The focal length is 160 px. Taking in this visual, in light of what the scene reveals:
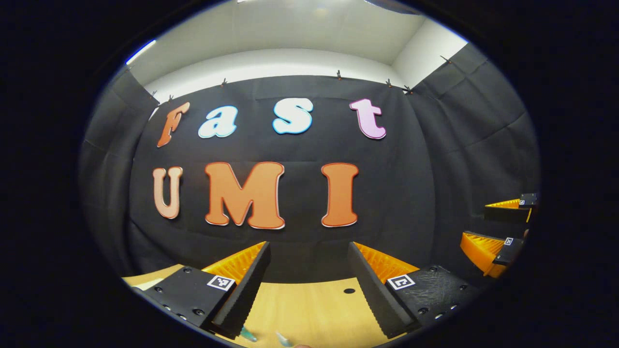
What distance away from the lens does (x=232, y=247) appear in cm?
62.0

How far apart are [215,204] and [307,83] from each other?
0.967 m

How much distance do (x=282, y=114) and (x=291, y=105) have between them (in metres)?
0.089

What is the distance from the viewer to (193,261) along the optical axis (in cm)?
56.0

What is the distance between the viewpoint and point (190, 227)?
0.600 m

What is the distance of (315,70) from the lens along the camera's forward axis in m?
0.957

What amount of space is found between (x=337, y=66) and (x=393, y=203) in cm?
129.3

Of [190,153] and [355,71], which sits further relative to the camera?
[355,71]

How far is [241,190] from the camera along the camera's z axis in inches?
26.09

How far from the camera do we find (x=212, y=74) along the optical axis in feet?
2.844

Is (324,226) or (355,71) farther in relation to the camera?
(355,71)

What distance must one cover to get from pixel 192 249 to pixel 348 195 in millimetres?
912

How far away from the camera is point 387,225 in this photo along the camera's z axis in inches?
26.12

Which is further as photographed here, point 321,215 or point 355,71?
point 355,71

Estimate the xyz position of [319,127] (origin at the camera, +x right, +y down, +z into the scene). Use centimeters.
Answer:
(5.7, -28.9, 75.9)

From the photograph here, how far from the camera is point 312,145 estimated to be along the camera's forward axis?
0.735 m

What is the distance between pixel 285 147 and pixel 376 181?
49.4cm

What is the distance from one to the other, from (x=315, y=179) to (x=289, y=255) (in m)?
0.433

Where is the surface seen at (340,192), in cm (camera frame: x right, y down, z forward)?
(14.7, 8.3, 70.1)

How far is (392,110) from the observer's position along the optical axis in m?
0.819

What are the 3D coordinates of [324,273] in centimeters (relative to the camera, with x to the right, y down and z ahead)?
(8.1, 56.4, 64.4)
